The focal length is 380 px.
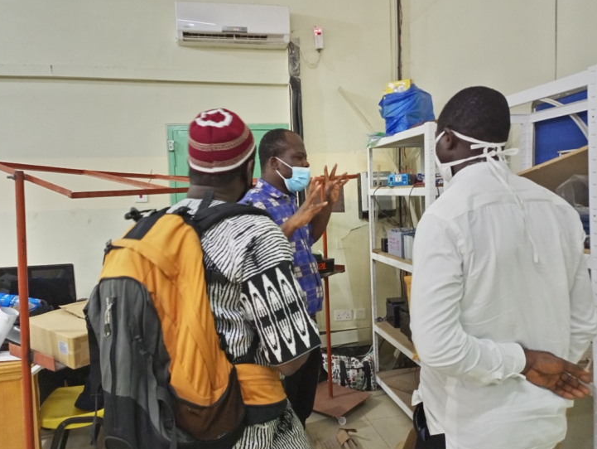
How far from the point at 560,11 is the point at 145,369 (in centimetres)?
230

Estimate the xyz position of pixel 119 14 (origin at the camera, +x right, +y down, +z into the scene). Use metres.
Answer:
(-1.29, -1.51, 2.73)

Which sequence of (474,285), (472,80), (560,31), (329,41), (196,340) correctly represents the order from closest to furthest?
(196,340) < (474,285) < (560,31) < (472,80) < (329,41)

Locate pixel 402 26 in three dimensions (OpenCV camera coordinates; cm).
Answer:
(86, -163, 316)

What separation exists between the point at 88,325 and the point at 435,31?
2.97 meters

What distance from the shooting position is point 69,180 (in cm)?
275

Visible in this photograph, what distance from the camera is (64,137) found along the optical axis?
272cm

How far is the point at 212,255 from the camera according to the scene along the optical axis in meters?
0.75

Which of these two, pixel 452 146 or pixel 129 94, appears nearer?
pixel 452 146

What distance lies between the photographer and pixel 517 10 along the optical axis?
2085 millimetres

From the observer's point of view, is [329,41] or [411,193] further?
[329,41]

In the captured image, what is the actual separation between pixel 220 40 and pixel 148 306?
8.70ft

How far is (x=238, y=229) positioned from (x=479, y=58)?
231cm

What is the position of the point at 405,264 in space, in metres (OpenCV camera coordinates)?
(0.63, 0.24, 2.27)

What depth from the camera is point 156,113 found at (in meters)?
2.86

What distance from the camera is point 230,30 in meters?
2.80

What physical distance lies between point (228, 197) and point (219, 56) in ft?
8.00

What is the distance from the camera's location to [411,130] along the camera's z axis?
7.07 feet

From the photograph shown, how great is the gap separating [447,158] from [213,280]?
2.27ft

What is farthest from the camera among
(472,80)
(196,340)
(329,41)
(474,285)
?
(329,41)

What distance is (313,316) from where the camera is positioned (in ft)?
6.41

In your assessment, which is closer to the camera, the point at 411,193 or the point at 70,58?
the point at 411,193

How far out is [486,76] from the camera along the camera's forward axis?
2342 mm
